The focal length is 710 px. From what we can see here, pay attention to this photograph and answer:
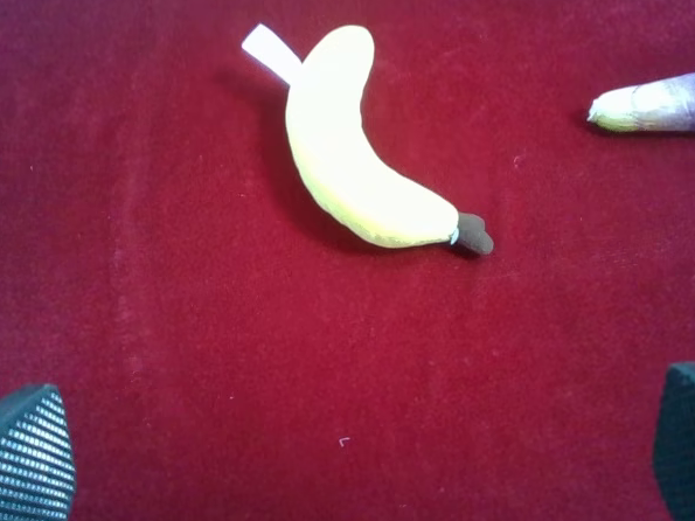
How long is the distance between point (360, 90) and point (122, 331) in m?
0.22

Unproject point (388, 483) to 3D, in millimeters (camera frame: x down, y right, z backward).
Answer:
(115, 21, -369)

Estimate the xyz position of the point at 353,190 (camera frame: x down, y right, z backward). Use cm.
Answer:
(-4.1, 0.3, -41.6)

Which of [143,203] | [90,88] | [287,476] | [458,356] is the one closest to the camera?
[287,476]

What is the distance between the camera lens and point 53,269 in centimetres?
42.6

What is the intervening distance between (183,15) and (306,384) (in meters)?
0.30

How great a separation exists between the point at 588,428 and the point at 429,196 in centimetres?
15.6

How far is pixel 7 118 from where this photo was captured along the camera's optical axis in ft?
1.58

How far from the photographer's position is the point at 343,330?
0.41 m

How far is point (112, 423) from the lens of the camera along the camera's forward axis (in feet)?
1.25

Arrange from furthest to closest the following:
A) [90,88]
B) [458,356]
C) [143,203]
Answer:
[90,88] → [143,203] → [458,356]

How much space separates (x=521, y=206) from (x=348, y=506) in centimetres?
21.6

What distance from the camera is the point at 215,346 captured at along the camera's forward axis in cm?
40.4

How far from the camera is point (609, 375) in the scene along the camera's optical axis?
0.40 m

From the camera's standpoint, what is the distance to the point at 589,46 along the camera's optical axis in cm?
52.8

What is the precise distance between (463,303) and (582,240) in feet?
0.29

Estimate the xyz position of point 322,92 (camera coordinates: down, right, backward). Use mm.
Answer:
(-107, -16, -453)

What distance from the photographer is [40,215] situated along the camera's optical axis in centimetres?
44.5

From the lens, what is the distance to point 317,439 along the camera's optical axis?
1.242ft

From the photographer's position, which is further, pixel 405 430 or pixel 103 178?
pixel 103 178

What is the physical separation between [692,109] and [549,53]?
10.8 centimetres

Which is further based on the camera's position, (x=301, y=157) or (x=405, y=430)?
(x=301, y=157)

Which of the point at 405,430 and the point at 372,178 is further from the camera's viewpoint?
the point at 372,178
